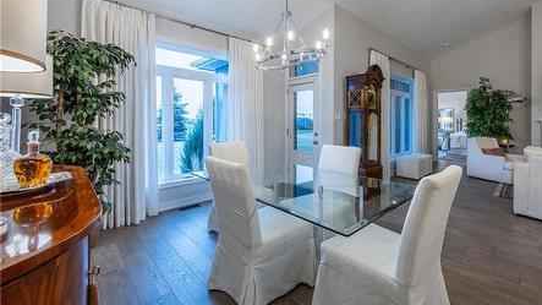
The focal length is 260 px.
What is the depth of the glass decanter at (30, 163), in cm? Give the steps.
Edge pixels: (33, 130), (33, 187)
True span ≈ 21.5 cm
Span in the image = 187 − 130 = 57 px
Distance = focal length × true span / span in the image = 260 × 21.5 / 57 = 98.1 cm
